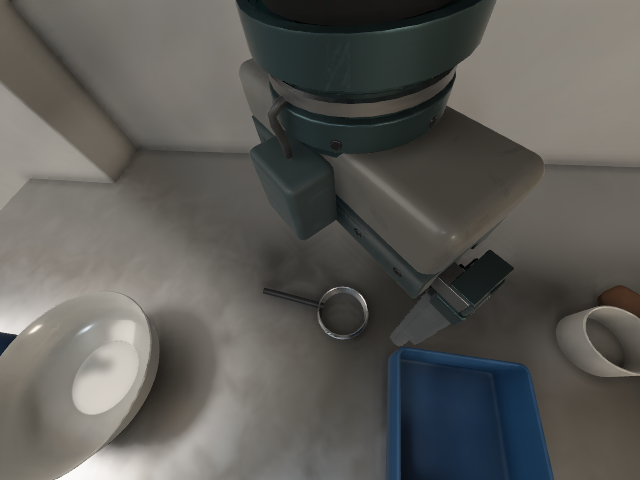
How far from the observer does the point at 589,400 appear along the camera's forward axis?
32.2cm

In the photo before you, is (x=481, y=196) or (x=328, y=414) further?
(x=328, y=414)

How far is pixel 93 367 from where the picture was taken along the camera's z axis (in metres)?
0.390

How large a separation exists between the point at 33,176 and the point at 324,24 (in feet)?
2.991

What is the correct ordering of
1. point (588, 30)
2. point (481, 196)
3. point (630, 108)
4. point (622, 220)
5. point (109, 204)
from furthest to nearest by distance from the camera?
point (109, 204)
point (622, 220)
point (630, 108)
point (588, 30)
point (481, 196)

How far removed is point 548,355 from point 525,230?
0.204 metres

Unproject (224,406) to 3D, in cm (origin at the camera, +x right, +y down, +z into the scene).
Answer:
(-13.2, 23.1, 35.5)

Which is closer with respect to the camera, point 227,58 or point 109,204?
point 227,58

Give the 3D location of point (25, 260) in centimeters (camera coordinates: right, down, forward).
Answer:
(-58.9, 4.1, 51.2)

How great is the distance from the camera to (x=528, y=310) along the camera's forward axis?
0.381 m

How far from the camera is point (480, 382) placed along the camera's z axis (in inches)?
13.32

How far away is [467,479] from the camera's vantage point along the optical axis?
293 millimetres

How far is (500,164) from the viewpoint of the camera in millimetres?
76

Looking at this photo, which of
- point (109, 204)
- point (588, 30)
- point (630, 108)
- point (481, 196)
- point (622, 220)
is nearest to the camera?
point (481, 196)

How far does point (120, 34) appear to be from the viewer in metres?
0.422

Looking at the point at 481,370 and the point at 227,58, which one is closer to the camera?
the point at 481,370

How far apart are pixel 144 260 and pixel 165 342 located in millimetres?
172

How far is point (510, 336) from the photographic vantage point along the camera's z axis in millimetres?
366

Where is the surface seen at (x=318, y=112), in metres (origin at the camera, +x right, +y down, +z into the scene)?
(0.000, -0.037, 0.074)

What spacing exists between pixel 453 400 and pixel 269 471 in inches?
9.76

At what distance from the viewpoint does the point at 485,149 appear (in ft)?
0.261

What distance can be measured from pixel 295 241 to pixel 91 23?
1.585ft

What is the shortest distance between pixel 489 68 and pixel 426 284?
456 millimetres
